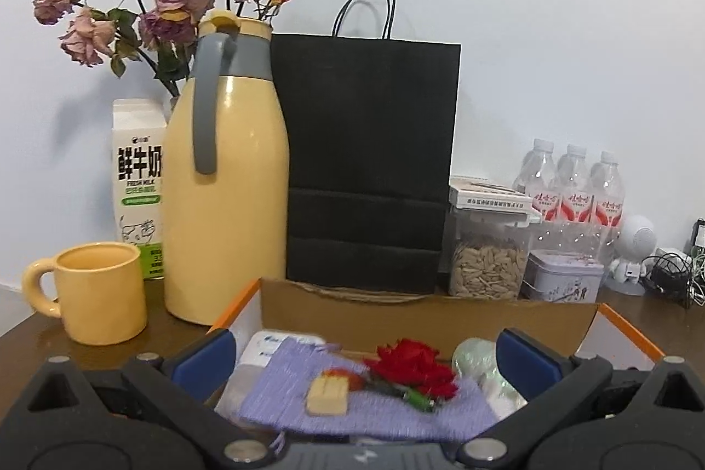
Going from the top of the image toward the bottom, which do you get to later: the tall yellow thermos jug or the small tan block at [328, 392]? the small tan block
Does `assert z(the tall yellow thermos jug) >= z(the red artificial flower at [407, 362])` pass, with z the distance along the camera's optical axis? yes
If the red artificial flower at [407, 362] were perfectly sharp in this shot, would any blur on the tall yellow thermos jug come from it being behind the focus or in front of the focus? behind the focus
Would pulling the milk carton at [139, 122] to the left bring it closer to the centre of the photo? no
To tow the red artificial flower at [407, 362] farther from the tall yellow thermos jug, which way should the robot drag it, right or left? right
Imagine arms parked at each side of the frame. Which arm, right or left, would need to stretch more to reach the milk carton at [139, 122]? right
